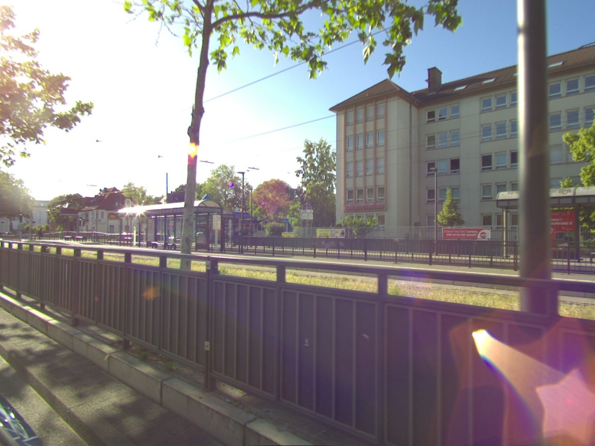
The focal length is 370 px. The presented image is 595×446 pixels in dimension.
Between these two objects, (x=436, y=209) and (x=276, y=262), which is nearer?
(x=276, y=262)

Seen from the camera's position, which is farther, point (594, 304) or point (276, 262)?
point (276, 262)

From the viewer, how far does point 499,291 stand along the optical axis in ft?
31.1

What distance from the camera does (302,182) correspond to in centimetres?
5541

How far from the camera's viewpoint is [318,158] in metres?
54.8

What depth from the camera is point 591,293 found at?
8617 mm

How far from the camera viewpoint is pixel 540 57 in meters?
1.50

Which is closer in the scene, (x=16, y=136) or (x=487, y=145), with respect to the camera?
(x=16, y=136)

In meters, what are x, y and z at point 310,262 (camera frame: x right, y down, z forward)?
(0.53, 1.57, 15.26)

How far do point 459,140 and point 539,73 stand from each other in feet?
153

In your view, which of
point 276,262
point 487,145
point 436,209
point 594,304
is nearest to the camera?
point 594,304

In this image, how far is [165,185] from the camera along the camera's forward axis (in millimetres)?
66193

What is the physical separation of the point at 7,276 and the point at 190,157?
5649 millimetres

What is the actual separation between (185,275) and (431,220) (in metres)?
38.7

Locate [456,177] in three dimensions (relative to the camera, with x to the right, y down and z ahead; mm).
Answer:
(18688, -5222, 43612)

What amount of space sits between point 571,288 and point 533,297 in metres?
1.11

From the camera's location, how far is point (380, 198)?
53338 millimetres

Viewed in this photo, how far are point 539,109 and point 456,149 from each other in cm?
4650

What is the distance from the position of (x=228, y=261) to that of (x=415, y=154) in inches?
1399

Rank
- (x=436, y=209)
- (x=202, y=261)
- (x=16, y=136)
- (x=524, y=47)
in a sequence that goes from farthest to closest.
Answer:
(x=436, y=209) > (x=202, y=261) > (x=16, y=136) > (x=524, y=47)

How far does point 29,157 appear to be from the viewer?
10972 mm

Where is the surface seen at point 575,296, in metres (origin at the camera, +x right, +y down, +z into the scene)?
(6.51, 1.67, 8.76)

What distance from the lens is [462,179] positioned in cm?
4310
